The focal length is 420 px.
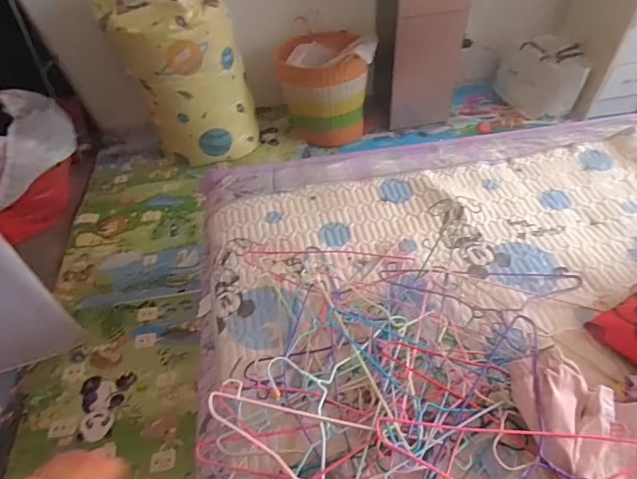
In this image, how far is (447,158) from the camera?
1.185 meters

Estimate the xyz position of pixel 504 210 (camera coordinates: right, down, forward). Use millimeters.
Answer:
(465, -70, 1042)

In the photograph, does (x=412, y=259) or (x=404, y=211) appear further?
(x=404, y=211)

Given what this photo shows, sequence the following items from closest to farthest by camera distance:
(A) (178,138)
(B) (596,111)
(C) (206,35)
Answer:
(C) (206,35) → (A) (178,138) → (B) (596,111)

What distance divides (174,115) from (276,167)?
2.248ft

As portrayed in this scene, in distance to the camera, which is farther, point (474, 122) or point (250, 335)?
point (474, 122)

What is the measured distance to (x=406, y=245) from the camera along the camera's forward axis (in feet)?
3.212

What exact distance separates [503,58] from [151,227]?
5.872 feet

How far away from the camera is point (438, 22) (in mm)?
1753

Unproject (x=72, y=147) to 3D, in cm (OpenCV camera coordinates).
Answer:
(-94.9, -35.1, 165.3)

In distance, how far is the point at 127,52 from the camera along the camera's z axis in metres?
1.460

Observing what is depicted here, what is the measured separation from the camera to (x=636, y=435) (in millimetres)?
623

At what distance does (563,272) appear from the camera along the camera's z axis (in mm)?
906

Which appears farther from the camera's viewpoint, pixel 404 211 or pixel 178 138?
pixel 178 138

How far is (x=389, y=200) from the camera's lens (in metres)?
1.078

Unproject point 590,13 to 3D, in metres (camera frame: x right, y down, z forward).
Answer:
(1.159, -0.956, 1.809)

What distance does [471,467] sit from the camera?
0.646m

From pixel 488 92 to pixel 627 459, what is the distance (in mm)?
1849

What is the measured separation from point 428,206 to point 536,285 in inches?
12.39

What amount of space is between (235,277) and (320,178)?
368 millimetres

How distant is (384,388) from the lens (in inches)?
27.61

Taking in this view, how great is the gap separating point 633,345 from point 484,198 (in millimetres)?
465

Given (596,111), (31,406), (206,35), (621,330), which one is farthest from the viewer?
(596,111)
